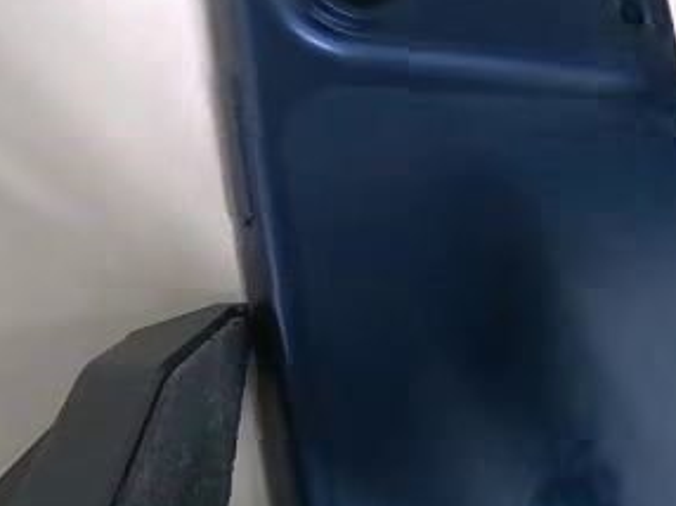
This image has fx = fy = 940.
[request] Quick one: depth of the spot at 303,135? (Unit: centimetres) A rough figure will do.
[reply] It's roughly 11cm from the lens.
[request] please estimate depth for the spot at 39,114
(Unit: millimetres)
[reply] 99mm.
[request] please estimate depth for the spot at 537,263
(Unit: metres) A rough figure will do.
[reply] Looks like 0.12m.
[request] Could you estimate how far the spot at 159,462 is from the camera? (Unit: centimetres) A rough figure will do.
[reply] Roughly 7cm.
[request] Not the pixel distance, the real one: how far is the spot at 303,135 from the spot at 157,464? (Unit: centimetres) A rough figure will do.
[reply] My estimate is 5cm.
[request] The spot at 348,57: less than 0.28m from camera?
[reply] yes
